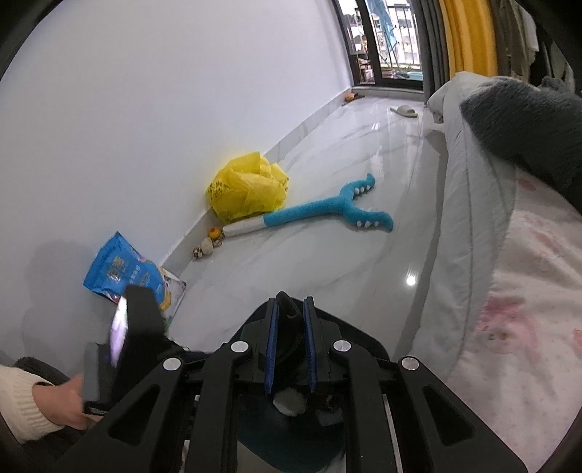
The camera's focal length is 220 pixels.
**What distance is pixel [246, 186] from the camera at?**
79.3 centimetres.

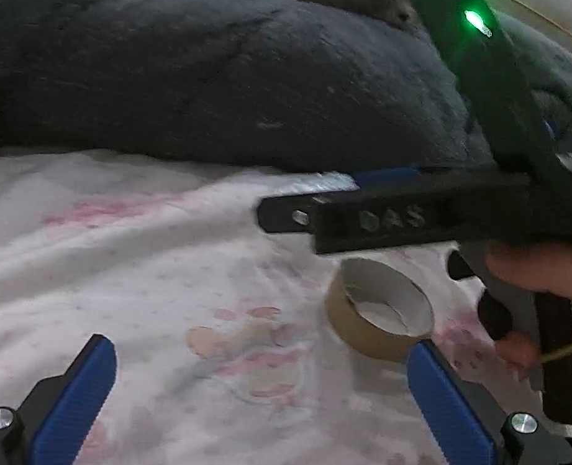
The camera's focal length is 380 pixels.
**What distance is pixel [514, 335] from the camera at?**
15.2 centimetres.

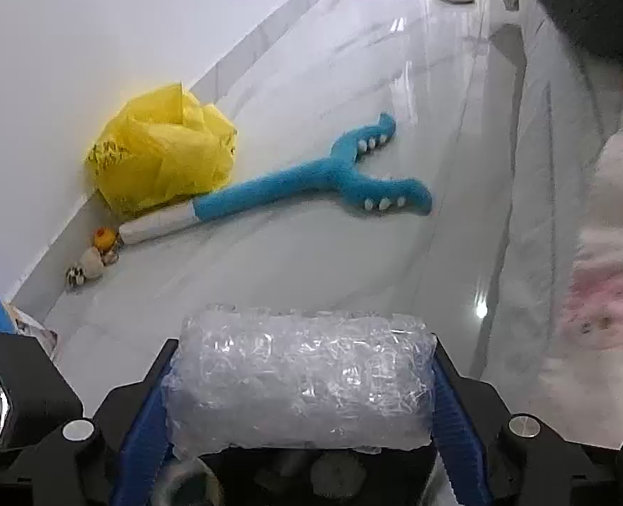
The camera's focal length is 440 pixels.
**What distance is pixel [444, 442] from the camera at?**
8.9 centimetres.

